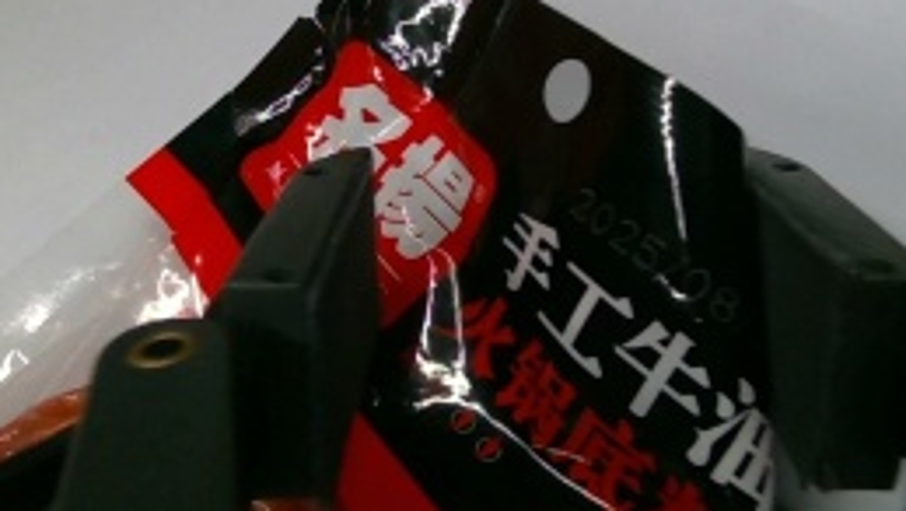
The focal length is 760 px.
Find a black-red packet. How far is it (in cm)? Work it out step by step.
Location: (561, 439)
Edge pixels: (371, 385), (744, 143)
Apparent span = sqrt((744 - 371)^2 + (385 - 143)^2) = 445 px
True span ≈ 4.6 cm
Distance from the camera = focal length * true span / apparent span = 760 * 4.6 / 445 = 7.9 cm
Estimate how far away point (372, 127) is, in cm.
10.5
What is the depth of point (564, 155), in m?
0.094
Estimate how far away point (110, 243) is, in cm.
13.9
